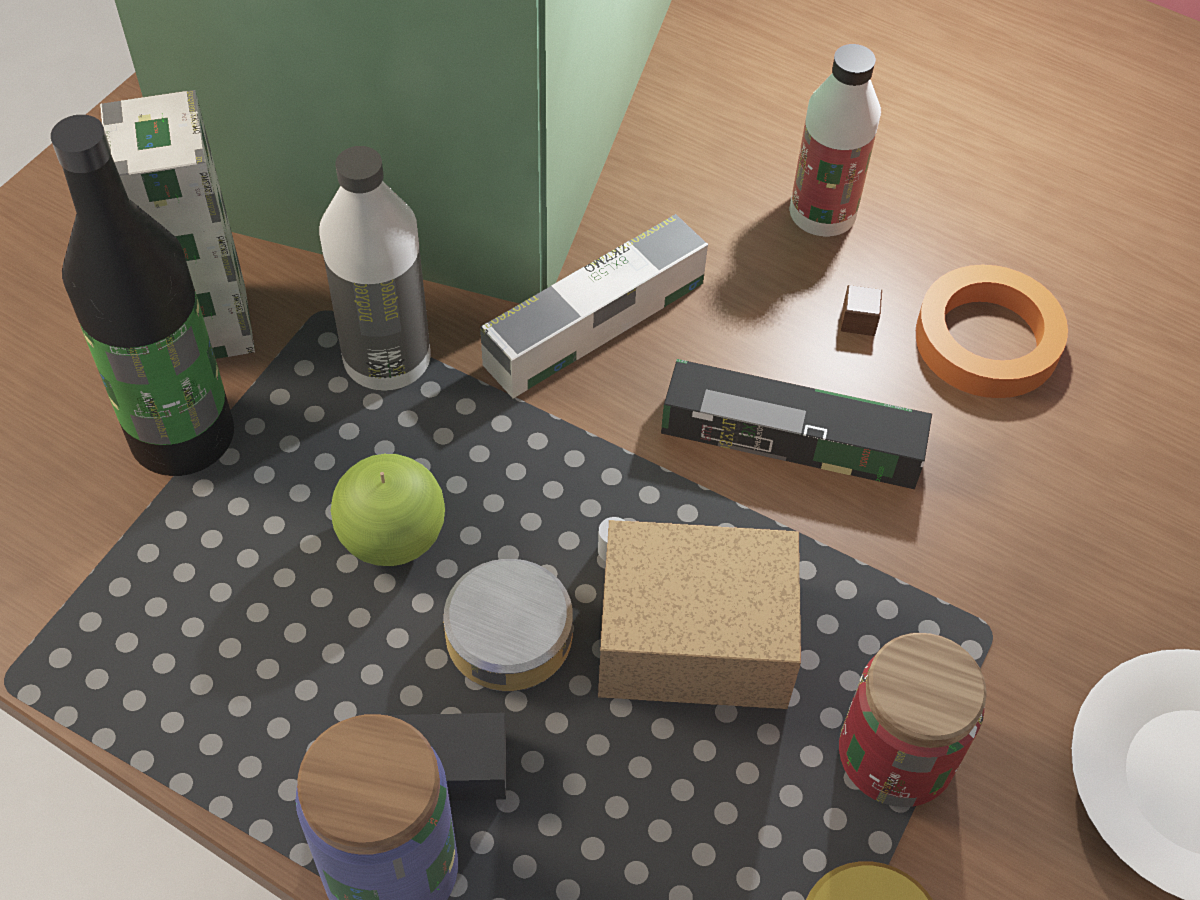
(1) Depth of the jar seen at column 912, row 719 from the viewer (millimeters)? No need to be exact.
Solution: 916 millimeters
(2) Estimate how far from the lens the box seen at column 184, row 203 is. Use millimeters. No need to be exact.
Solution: 1044 millimeters
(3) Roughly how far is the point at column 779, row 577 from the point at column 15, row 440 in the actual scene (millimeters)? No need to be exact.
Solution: 562 millimeters
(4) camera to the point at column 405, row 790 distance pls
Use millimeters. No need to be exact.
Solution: 841 millimeters
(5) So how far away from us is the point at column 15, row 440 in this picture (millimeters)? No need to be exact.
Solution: 1137 millimeters
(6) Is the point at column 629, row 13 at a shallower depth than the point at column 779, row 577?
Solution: no
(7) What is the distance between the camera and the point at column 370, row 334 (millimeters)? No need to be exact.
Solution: 1113 millimeters
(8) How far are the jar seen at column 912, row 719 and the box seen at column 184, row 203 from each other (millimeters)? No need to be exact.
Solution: 575 millimeters
